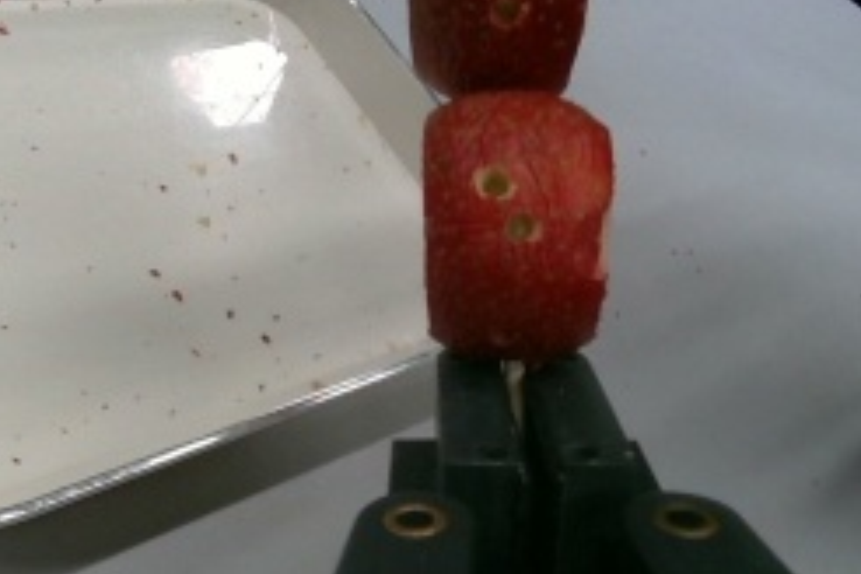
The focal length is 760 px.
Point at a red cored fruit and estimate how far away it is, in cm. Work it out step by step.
Location: (516, 148)
Edge pixels: (518, 92), (518, 358)
Size in the image = 358 - 92 = 266 px
Actual size: about 3.0 cm
Depth = focal length * actual size / size in the image = 760 * 3.0 / 266 = 8.6 cm
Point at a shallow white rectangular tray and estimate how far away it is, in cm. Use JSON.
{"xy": [57, 239], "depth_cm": 15.3}
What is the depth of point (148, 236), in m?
0.161
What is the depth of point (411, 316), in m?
0.173
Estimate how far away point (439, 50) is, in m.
0.088
